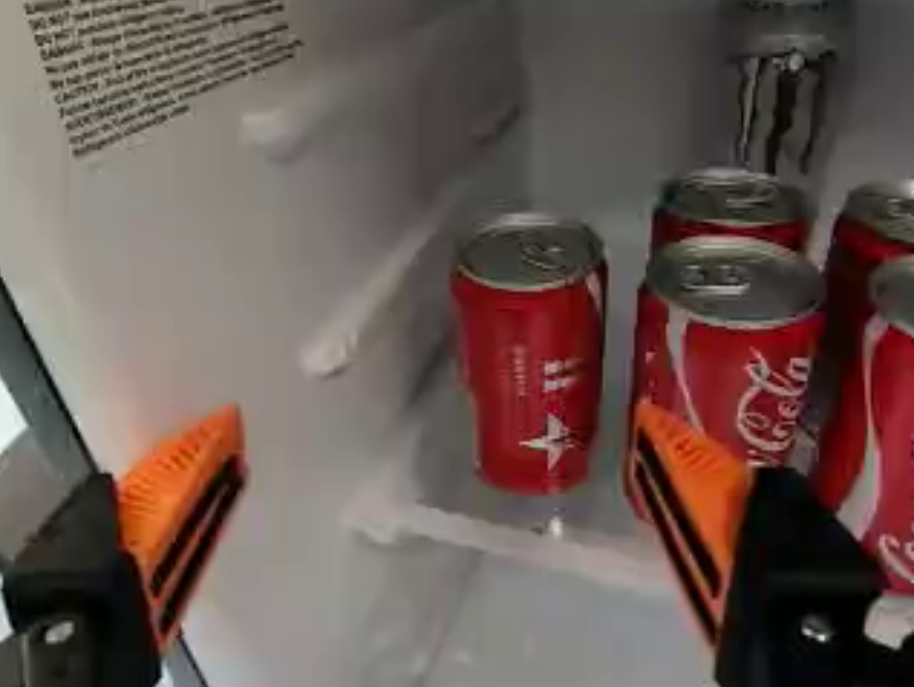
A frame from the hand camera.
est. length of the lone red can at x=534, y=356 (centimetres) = 10.8
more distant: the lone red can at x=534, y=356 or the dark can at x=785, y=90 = dark can
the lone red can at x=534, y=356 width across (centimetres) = 5.2
